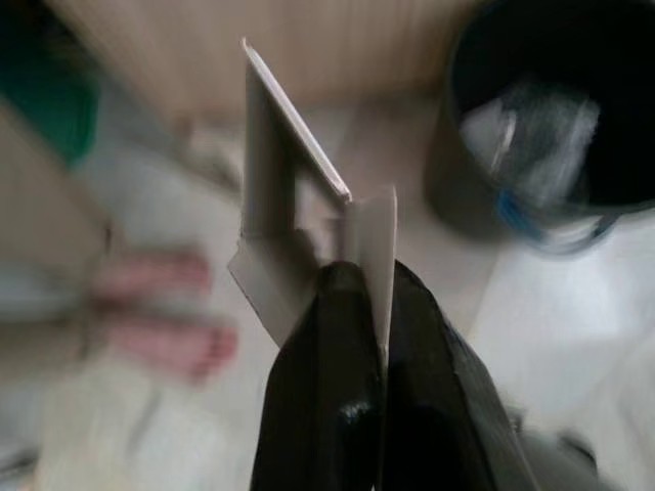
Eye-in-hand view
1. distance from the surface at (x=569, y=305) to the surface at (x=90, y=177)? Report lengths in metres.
Estimated: 0.898m.
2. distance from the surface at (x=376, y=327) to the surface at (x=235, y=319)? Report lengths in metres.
Estimated: 0.606m.
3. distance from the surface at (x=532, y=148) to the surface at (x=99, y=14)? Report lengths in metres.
Estimated: 0.535m.
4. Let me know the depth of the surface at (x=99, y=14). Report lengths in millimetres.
Around 421mm.
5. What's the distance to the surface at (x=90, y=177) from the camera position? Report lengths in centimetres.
Somewhere near 82.3cm.
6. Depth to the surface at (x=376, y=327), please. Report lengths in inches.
The depth is 2.7in.
